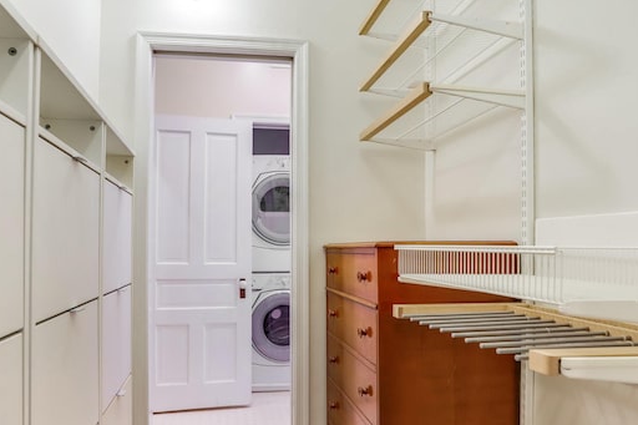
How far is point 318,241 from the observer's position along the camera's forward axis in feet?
7.16

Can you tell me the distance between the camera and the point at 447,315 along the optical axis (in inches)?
51.9

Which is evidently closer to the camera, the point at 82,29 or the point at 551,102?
the point at 551,102

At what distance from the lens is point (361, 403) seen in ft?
5.19

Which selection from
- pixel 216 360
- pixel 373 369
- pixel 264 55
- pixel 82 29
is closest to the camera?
pixel 373 369

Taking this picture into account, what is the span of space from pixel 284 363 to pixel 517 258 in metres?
2.39

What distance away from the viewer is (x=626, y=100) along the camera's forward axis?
1111mm

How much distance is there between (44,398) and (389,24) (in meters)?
2.16

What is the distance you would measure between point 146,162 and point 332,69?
103cm

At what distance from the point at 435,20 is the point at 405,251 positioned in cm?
71

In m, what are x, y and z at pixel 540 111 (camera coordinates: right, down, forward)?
(0.71, -0.32, 1.43)

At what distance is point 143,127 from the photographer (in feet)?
6.84

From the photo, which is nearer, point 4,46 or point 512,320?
point 4,46

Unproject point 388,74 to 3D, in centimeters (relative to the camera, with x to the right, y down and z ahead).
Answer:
(36, -72, 230)

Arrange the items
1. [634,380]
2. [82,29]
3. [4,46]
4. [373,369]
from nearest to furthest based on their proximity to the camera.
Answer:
[634,380], [4,46], [373,369], [82,29]

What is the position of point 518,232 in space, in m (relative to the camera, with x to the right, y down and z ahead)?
(0.70, 0.07, 1.55)

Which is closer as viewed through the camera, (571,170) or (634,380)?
(634,380)

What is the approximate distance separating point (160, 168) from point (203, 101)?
2.53 ft

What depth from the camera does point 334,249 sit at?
2021 mm

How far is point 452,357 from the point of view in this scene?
1482 mm

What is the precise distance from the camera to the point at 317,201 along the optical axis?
2.19m

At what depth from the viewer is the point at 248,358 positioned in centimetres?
307

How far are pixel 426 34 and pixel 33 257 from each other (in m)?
1.91
